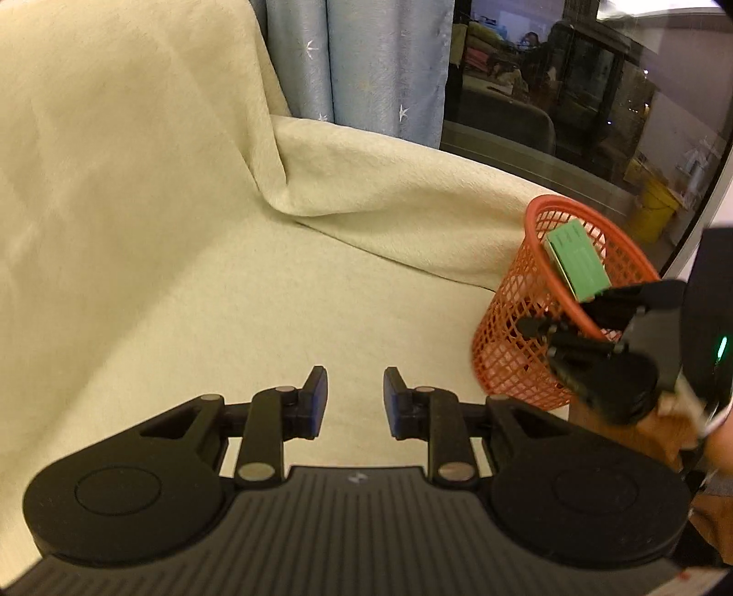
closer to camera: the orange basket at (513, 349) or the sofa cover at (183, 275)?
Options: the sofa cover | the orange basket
the orange basket
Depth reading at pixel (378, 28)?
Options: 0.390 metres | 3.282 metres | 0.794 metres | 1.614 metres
0.390 metres
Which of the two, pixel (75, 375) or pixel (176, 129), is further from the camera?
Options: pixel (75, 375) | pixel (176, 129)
pixel (176, 129)
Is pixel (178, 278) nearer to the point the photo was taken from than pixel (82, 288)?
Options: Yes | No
No
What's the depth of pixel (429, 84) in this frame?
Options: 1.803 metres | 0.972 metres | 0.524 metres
0.524 metres
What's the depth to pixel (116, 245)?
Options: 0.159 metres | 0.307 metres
0.307 metres
